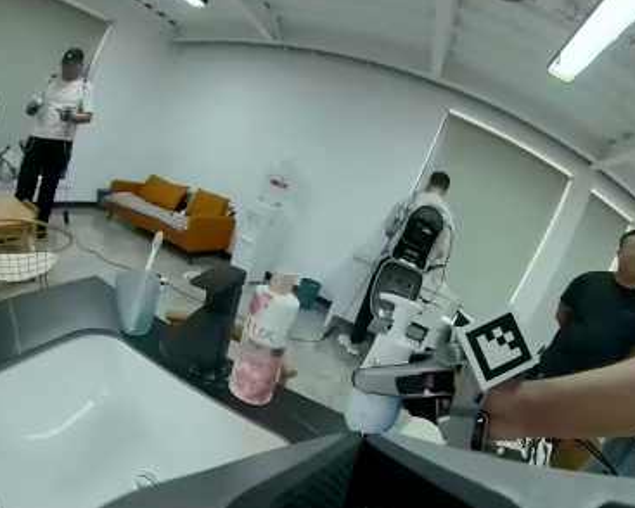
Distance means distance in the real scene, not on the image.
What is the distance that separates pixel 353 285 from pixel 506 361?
204.1 centimetres

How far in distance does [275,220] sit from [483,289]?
2.27 metres

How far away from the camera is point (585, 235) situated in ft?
6.53

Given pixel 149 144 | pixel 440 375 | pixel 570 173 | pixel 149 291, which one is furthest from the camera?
pixel 149 144

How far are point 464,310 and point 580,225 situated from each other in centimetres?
161.3

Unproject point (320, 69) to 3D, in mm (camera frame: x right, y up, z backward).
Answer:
(-12, 2060, -2740)

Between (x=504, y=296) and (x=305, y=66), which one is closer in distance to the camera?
(x=504, y=296)

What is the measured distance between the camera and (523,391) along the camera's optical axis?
0.619 feet

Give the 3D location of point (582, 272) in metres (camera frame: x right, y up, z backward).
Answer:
(2.821, -0.052, -2.005)

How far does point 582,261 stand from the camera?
2.00 meters

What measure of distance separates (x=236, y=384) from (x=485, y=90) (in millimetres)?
3003

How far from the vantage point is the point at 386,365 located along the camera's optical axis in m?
0.26

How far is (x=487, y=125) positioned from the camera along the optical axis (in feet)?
7.54

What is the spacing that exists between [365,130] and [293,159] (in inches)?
32.06

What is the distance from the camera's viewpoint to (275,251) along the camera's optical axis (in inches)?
113.30

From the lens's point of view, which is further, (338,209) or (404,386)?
(338,209)

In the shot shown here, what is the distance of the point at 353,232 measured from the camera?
2701 mm

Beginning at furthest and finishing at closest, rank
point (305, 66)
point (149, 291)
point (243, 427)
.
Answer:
1. point (305, 66)
2. point (149, 291)
3. point (243, 427)

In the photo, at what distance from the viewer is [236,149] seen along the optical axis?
3.05m

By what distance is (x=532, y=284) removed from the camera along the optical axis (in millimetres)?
2187

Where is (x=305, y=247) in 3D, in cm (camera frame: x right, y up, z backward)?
(-13.1, 6.8, -284.7)

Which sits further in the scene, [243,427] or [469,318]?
[469,318]

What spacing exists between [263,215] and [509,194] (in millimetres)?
2469
